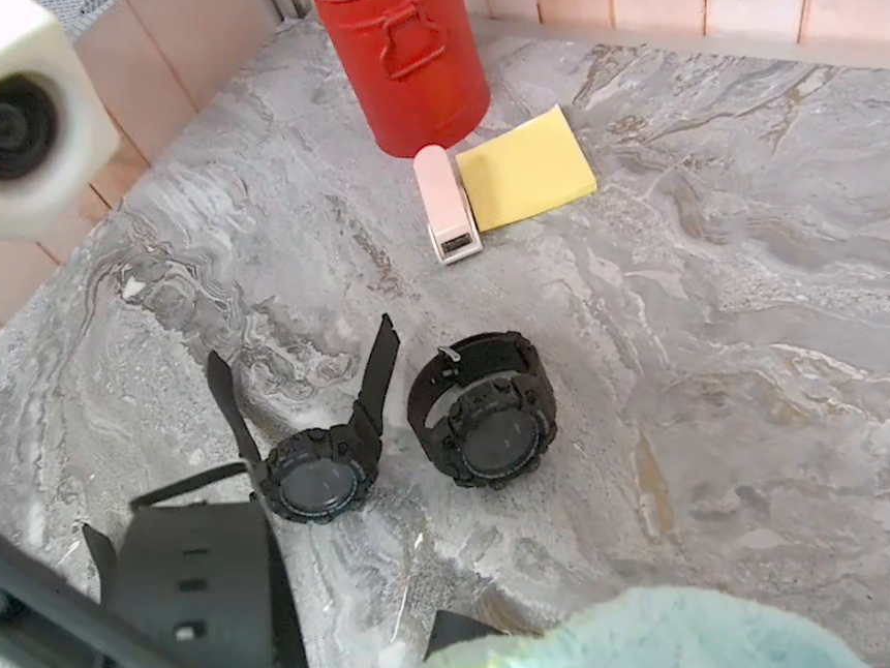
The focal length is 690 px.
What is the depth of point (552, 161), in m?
0.45
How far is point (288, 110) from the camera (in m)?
0.60
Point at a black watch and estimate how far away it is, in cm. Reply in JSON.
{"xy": [491, 435], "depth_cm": 32.4}
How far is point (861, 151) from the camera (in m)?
0.38
